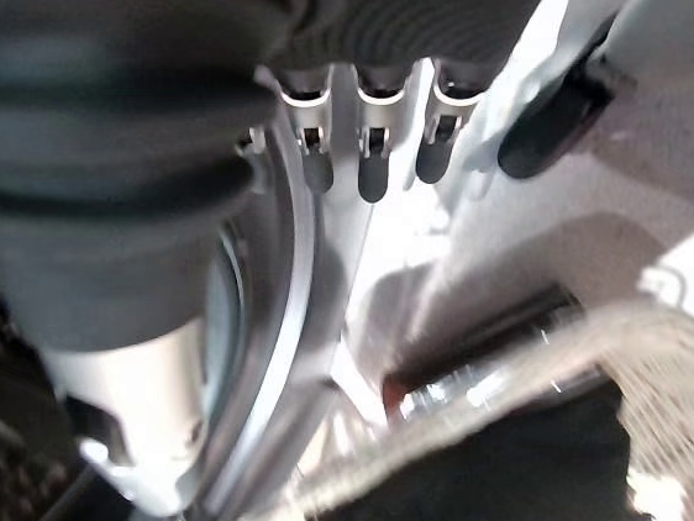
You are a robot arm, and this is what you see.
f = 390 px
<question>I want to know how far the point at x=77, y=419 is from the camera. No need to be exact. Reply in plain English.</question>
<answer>The point at x=77, y=419 sits about 3 in away.</answer>
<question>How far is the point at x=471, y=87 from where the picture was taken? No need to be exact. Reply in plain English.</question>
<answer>Somewhere near 5 in.</answer>
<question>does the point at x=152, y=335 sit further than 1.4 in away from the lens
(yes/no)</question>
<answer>yes</answer>
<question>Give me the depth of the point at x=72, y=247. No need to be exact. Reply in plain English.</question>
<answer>That's 2 in.</answer>
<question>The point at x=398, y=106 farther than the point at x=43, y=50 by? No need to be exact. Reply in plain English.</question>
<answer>Around 4 in deeper.</answer>
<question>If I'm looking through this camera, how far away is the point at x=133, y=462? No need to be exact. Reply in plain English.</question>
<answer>Depth: 3 in.</answer>
